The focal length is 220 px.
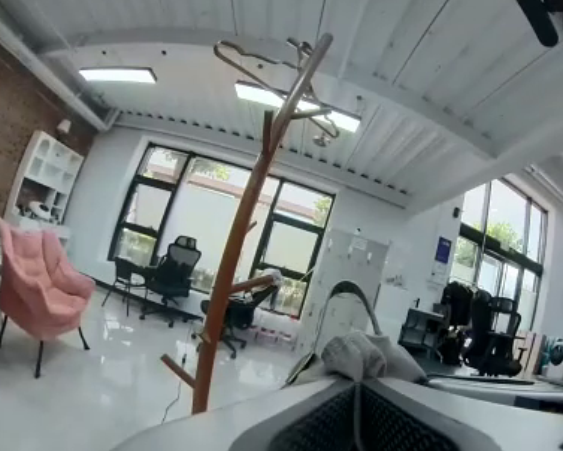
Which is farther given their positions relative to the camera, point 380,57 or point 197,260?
point 197,260

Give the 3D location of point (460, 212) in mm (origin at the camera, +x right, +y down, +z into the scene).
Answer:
(3228, -366, 3322)

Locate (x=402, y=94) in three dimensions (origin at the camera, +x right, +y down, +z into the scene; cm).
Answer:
(98.3, -122.3, 173.1)

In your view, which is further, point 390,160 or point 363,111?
point 390,160

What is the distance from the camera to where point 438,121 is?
64.84 inches

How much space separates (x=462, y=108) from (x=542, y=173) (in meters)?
4.42

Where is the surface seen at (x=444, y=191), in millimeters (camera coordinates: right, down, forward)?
(1994, -509, 2372)

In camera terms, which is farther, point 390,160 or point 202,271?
point 202,271

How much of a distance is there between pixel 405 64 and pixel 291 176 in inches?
99.24

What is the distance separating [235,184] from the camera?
4072 mm

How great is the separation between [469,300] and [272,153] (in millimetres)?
4159

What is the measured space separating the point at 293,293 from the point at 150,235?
264.9 cm

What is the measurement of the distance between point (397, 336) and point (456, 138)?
2564mm

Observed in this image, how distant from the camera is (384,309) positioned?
8.749ft

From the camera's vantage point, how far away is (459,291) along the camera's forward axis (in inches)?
115.22

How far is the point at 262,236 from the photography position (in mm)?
3845

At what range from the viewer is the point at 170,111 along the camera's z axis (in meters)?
3.62

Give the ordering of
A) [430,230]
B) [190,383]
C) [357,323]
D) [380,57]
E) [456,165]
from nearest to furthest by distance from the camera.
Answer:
[190,383]
[380,57]
[456,165]
[357,323]
[430,230]

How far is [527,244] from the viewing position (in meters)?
3.33

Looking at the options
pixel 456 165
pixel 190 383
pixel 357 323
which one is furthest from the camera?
pixel 357 323

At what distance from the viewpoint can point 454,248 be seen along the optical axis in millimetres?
3200

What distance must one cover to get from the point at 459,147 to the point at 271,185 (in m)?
2.91

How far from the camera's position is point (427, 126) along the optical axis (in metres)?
1.75
